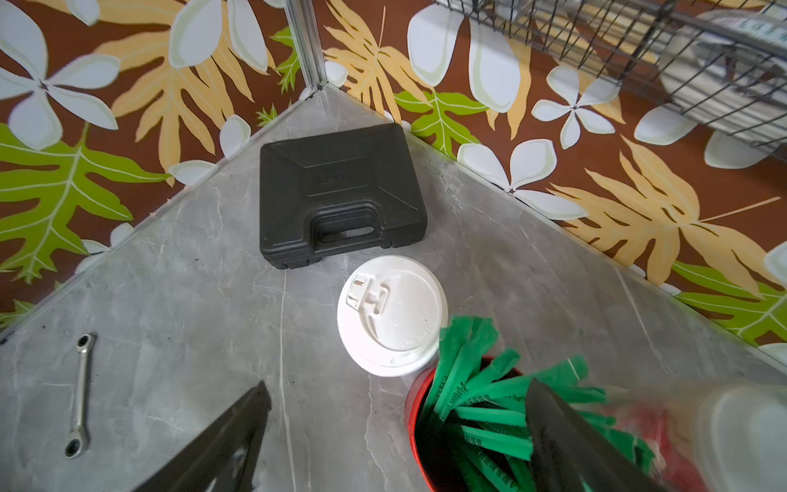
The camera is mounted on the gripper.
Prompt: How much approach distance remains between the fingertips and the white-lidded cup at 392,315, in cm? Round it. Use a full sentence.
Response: Moving straight along its axis, the tool tip reaches the level of the white-lidded cup at 392,315 after 11 centimetres.

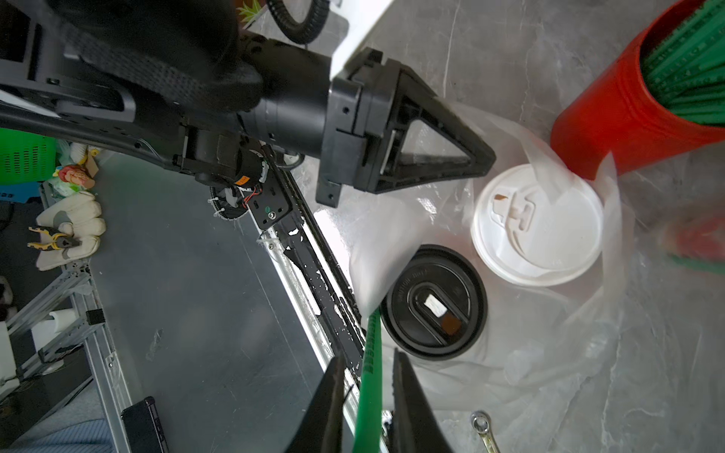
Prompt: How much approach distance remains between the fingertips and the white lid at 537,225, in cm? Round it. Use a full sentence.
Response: Moving straight along its axis, the tool tip reaches the level of the white lid at 537,225 after 10 centimetres.

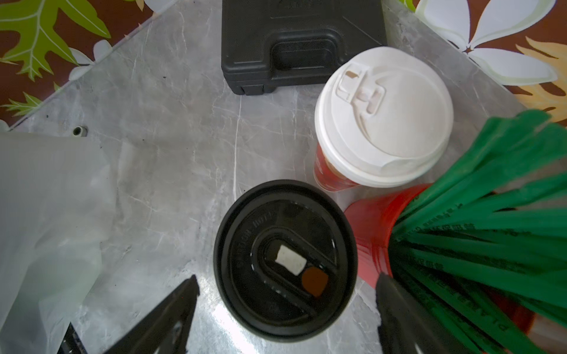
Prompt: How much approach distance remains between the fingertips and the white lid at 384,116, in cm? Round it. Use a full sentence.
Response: Moving straight along its axis, the tool tip reaches the level of the white lid at 384,116 after 7 centimetres.

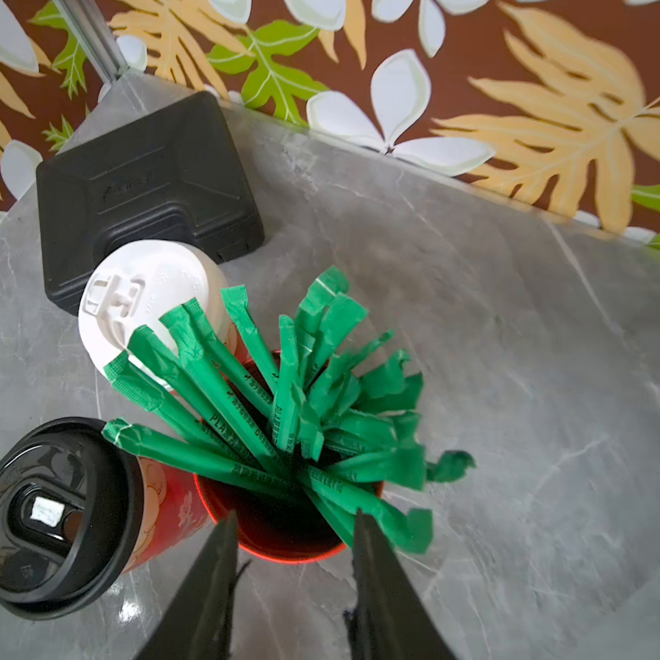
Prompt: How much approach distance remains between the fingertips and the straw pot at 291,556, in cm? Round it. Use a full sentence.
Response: Moving straight along its axis, the tool tip reaches the level of the straw pot at 291,556 after 6 centimetres.

